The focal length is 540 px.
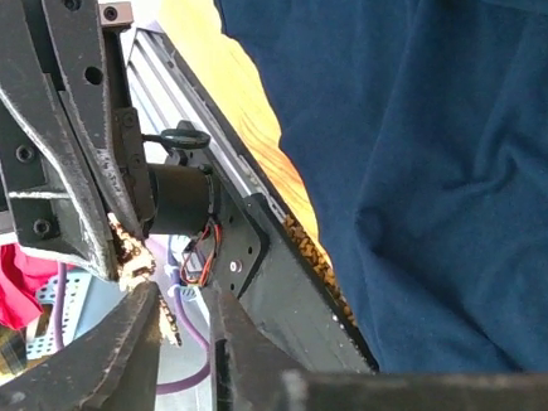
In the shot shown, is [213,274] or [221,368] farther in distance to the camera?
[213,274]

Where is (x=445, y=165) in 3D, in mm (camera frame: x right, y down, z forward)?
(85, -20, 285)

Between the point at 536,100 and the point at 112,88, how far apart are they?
18.6 cm

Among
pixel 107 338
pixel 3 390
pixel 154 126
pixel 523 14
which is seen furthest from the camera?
pixel 154 126

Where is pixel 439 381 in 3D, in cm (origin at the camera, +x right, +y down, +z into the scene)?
(1.0, 1.1, 3.6)

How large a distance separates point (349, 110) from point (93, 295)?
54.2cm

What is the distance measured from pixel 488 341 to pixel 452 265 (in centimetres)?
3.9

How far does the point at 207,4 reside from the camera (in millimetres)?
535

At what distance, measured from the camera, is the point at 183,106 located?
56.2 cm

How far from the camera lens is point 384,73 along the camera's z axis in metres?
0.33

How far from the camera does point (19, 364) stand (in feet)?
2.48

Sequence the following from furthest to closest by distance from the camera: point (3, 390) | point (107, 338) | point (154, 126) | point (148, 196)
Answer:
point (154, 126), point (148, 196), point (107, 338), point (3, 390)

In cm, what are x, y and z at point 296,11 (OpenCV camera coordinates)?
(1.5, -14.2, 40.9)

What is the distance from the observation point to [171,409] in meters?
0.54

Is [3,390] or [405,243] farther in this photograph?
[405,243]

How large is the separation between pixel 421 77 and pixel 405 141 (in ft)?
0.11

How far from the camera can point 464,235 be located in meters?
0.28

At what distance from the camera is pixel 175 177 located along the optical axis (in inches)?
17.82

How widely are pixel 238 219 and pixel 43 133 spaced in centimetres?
27.9

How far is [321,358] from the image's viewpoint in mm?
364

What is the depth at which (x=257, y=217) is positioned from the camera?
0.44 m

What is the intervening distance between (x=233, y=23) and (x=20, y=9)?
0.27 meters
